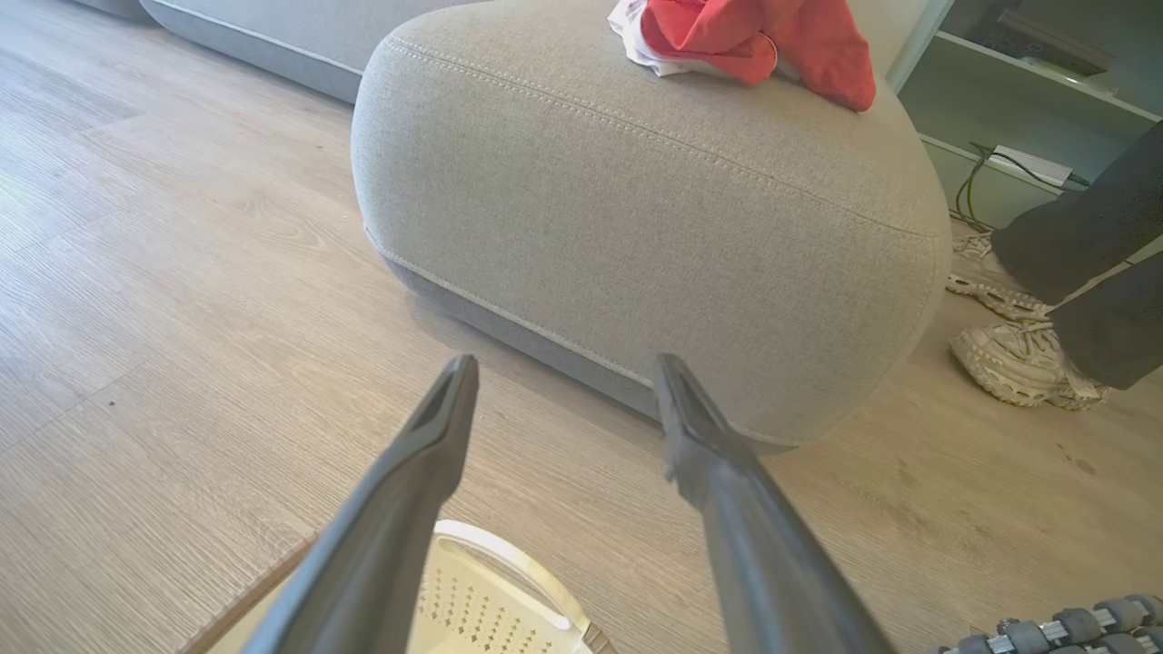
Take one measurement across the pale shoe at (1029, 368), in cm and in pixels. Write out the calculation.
True span ~ 14.5 cm
Edge pixels: (1026, 405), (1033, 322)
Span in pixels = sqrt((1033 - 1026)**2 + (405 - 322)**2) = 83 px
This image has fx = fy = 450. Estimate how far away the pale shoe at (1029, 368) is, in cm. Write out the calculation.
Depth = focal length * true span / span in pixels = 450 * 14.5 / 83 = 78.6 cm
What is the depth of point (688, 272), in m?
0.367
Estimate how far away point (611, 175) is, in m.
0.359
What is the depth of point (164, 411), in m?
0.451
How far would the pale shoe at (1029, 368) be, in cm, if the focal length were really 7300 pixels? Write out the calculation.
Depth = focal length * true span / span in pixels = 7300 * 14.5 / 83 = 1275.3 cm
